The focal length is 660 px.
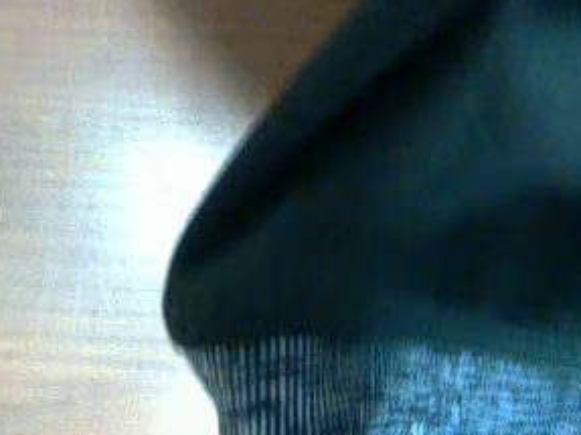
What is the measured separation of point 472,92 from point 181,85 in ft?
0.20

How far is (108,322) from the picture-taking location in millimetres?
167

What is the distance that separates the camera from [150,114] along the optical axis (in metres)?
0.15

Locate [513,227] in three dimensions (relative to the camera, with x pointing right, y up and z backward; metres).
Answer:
(0.053, -0.003, -0.156)

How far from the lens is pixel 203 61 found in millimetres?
142

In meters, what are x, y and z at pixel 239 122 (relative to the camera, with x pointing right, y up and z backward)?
(-0.011, 0.021, -0.147)

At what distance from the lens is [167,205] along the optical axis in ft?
0.51

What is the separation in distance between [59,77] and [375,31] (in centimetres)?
6.7

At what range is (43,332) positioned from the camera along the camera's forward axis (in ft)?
0.55

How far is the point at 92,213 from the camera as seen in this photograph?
0.15 metres

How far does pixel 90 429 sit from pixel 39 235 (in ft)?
0.20

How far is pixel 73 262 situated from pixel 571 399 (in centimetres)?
13.2

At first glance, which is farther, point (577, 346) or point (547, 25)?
point (577, 346)

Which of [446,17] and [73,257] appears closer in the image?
[446,17]

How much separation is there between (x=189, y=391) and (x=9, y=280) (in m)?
0.05

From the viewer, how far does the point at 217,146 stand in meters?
0.15

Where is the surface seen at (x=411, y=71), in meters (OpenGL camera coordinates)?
(0.025, 0.030, -0.139)

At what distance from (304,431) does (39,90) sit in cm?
10.0

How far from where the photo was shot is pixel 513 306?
16.1 cm

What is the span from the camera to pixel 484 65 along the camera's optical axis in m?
0.14

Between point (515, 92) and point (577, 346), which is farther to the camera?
point (577, 346)
